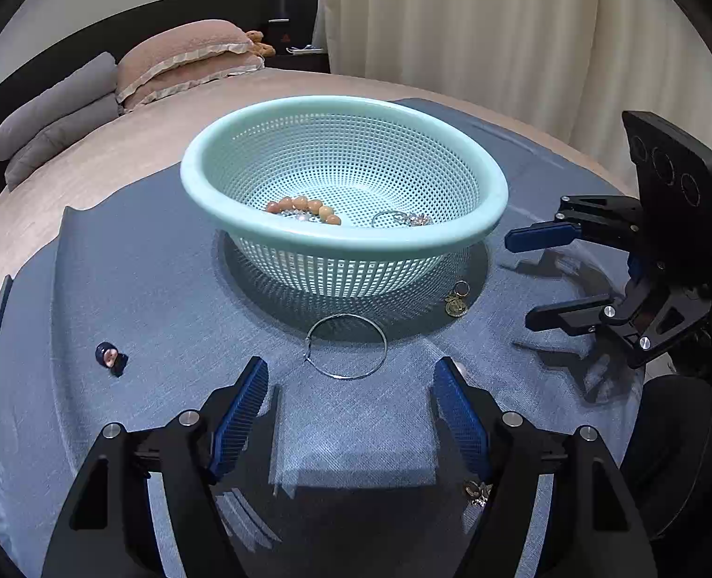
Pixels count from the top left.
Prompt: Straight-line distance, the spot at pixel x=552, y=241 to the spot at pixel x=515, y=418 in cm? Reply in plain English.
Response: Estimated: 14.5 cm.

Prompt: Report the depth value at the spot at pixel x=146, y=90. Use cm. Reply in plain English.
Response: The spot at pixel x=146, y=90 sits about 69.9 cm away.

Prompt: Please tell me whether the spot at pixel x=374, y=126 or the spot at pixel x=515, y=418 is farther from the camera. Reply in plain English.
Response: The farther one is the spot at pixel x=374, y=126.

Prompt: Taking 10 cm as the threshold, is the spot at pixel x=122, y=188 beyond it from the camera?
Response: yes

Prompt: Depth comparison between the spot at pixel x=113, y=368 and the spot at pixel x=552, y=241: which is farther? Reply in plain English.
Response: I'd go with the spot at pixel x=552, y=241.

